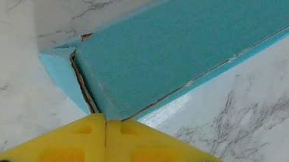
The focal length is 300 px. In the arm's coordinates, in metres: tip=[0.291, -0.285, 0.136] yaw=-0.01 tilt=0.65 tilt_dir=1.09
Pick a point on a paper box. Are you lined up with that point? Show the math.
Paper box: pixel (210, 37)
Spot straight below the gripper: (50, 89)
Error right in the picture ≈ 0.033 m
Error up in the picture ≈ 0.030 m
Picture right, in the arm's axes = (cos(yaw), sin(yaw)) = (cos(-0.01), sin(-0.01)) = (1.000, -0.010)
Picture up, in the arm's axes = (-sin(yaw), cos(yaw)) = (0.010, 1.000)
Move = error right * picture right + error up * picture up = 0.033 * (1.000, -0.010) + 0.030 * (0.010, 1.000) = (0.033, 0.030) m
Target = tip + move = (0.291, -0.285) + (0.033, 0.030) = (0.324, -0.255) m
Distance to move = sqrt(0.033^2 + 0.030^2) = 0.045 m
Lined up (within 0.02 m)? 0.045 >= 0.02, so no
